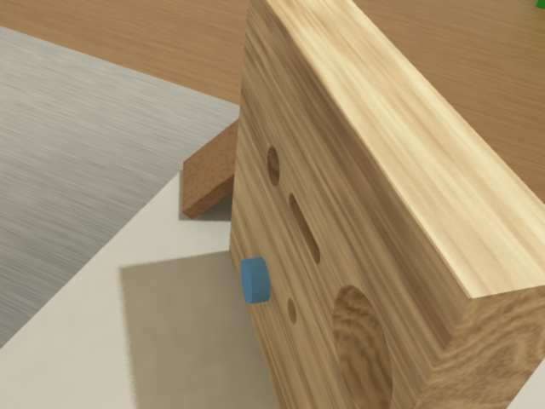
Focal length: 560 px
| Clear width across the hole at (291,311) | 1.2 cm |
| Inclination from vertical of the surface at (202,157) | 44° |
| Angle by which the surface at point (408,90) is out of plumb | 90° |
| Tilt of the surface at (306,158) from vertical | 0° |
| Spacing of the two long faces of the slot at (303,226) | 0.8 cm |
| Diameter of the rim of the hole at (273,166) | 1.9 cm |
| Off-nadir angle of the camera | 49° |
